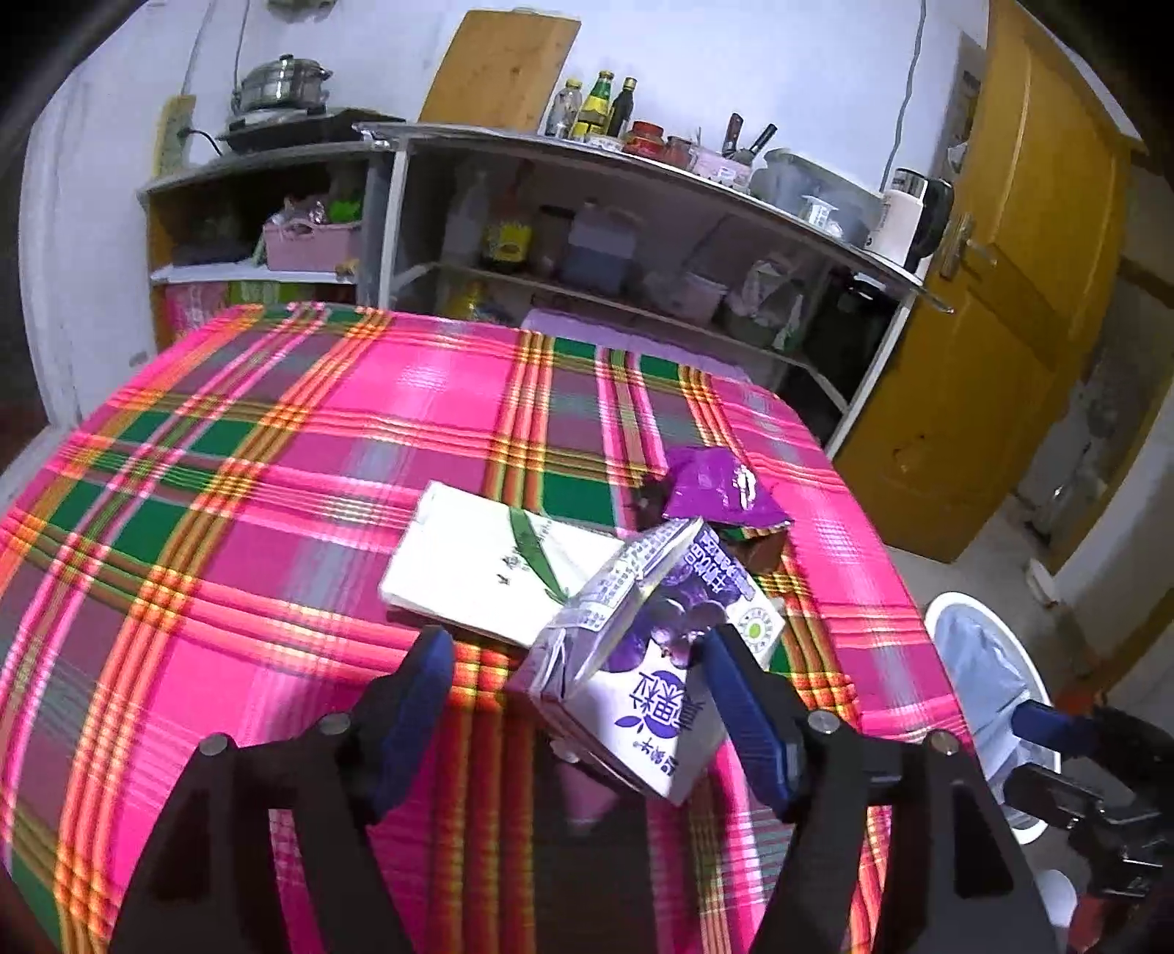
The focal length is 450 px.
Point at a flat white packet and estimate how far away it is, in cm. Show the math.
Pixel: (491, 565)
Edges: (479, 633), (518, 508)
Size in the image = sqrt((518 - 479)^2 + (633 - 508)^2) = 131 px
True size ≈ 4.3 cm
Depth = focal length * true size / size in the image = 450 * 4.3 / 131 = 14.8 cm
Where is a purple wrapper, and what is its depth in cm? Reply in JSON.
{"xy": [715, 487], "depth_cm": 19.4}
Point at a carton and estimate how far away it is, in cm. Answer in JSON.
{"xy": [648, 662], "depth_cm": 11.0}
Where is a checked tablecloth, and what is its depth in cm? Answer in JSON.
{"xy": [243, 514], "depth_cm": 16.4}
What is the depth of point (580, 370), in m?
0.345
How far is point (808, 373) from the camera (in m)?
1.065
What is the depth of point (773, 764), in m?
0.069
